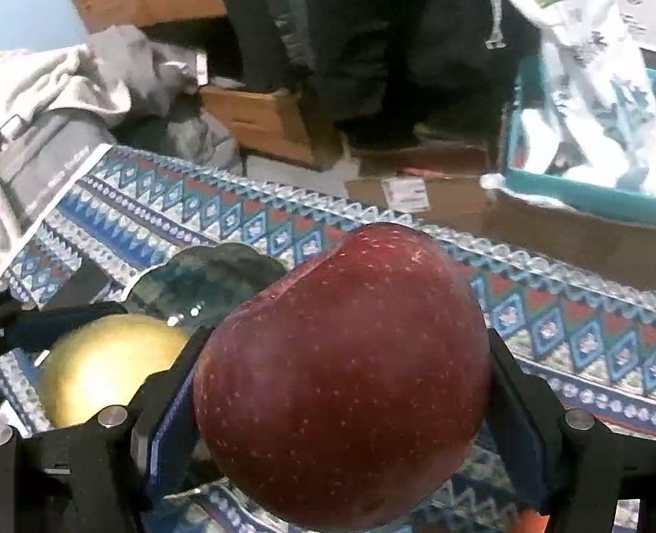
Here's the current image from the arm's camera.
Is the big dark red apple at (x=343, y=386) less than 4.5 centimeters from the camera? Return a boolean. false
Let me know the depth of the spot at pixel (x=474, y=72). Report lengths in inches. roughly 20.8 inches
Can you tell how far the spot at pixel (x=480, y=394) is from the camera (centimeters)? roughly 8.3 centimeters
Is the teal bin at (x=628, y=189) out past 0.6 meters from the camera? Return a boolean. false
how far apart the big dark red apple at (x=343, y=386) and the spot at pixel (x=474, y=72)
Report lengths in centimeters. roughly 58.6 centimeters
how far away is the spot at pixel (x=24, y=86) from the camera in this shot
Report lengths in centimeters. roughly 52.6 centimeters
